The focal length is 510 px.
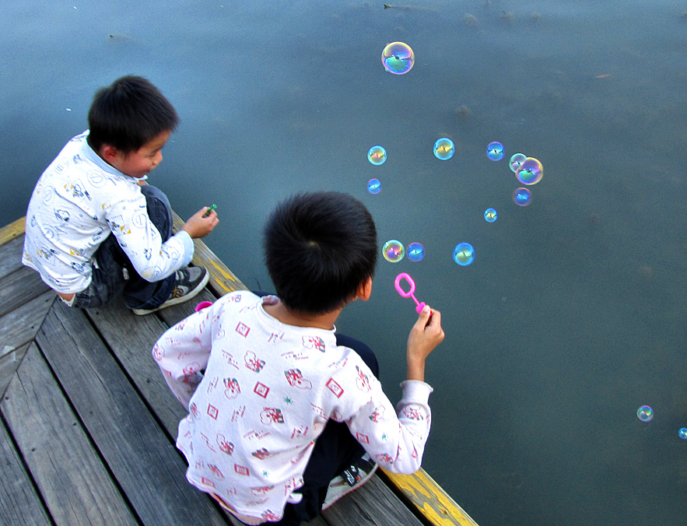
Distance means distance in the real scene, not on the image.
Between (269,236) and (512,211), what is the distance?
5.37 feet

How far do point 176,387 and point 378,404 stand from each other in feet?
1.81

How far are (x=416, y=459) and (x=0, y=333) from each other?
1530 mm

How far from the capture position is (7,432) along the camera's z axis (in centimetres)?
151

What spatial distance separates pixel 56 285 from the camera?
1.58 metres

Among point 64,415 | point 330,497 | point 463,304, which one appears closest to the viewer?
point 330,497

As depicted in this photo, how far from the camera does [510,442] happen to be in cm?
172

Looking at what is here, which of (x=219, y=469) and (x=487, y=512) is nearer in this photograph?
(x=219, y=469)

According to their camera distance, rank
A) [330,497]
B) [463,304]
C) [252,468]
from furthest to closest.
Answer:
[463,304] → [330,497] → [252,468]

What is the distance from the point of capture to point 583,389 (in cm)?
180

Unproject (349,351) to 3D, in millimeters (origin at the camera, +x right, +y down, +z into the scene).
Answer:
(12, 167, 961)

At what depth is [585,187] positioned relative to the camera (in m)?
2.35

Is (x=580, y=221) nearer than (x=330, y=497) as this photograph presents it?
No

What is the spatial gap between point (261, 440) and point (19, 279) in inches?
58.8

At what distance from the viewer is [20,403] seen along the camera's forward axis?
157 centimetres

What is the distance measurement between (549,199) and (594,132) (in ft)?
1.73

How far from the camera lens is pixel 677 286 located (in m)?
2.02

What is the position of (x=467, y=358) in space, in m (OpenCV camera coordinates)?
(0.47, 0.36, 1.92)

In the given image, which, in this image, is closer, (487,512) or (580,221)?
(487,512)

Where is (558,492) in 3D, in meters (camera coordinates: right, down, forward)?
(0.68, 0.72, 1.61)

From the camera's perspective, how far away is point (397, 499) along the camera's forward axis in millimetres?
1355

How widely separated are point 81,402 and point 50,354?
0.82 ft

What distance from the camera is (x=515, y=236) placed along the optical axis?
222 centimetres
